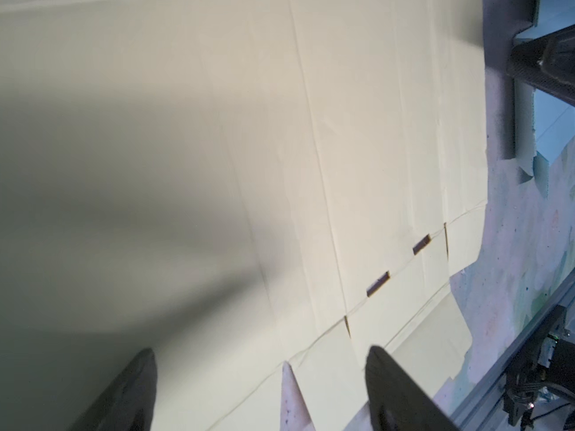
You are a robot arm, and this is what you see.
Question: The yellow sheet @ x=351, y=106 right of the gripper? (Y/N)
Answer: Y.

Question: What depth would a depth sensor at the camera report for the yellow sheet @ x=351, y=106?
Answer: Approx. 0.14 metres.

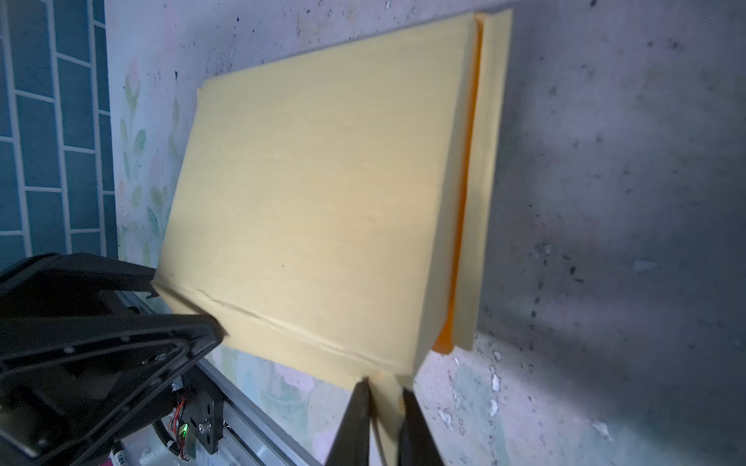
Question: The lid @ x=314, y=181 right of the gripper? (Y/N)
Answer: N.

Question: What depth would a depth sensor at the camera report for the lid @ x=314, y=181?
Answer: Approx. 0.10 metres.

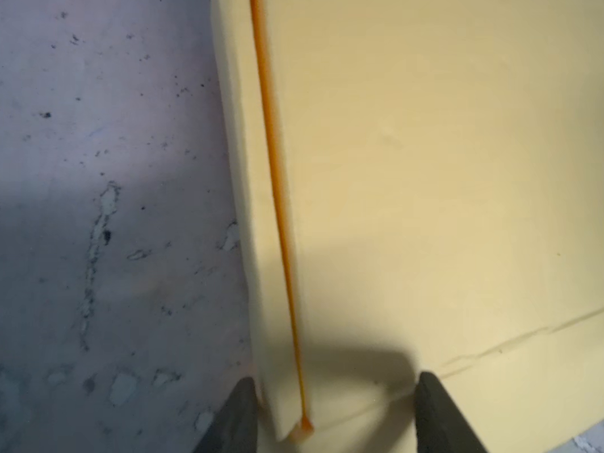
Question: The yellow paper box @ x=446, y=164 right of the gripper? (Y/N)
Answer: Y.

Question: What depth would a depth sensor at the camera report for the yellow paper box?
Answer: Approx. 0.11 metres.

